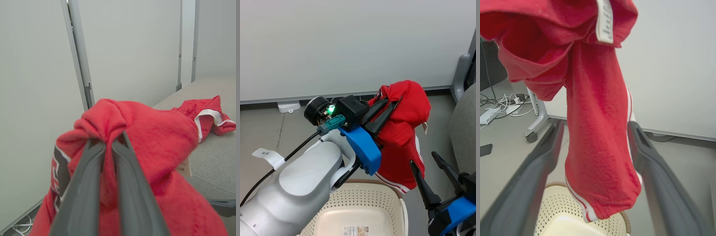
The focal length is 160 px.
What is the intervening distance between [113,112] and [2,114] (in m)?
0.58

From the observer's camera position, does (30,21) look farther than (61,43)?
No

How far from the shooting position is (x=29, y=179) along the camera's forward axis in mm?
646

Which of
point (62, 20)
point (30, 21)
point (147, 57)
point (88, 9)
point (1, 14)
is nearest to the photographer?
point (1, 14)

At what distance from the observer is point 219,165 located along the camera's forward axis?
16.10 inches

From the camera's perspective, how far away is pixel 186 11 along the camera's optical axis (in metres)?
1.22

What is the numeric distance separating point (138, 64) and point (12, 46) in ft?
2.38

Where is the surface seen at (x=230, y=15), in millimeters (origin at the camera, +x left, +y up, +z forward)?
(-753, 691, 1044)

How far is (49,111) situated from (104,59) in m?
0.38

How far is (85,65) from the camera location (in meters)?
0.74

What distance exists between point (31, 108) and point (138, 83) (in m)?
0.71

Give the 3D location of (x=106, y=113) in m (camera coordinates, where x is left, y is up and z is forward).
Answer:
(0.007, 0.003, 0.092)

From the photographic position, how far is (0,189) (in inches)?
22.33

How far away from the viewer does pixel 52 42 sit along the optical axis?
60.1 centimetres

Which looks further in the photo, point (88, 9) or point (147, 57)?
point (147, 57)

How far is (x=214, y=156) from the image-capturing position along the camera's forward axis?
434mm

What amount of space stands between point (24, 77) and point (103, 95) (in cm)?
40.1

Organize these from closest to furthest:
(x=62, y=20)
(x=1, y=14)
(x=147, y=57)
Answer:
(x=1, y=14) → (x=62, y=20) → (x=147, y=57)

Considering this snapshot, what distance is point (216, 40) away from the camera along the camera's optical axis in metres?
1.17

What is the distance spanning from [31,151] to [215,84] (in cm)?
102.3

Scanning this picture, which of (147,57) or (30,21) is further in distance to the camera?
(147,57)

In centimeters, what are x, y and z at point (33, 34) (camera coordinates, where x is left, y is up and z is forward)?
(30.0, 30.0, 54.5)

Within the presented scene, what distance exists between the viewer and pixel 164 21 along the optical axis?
1139 millimetres
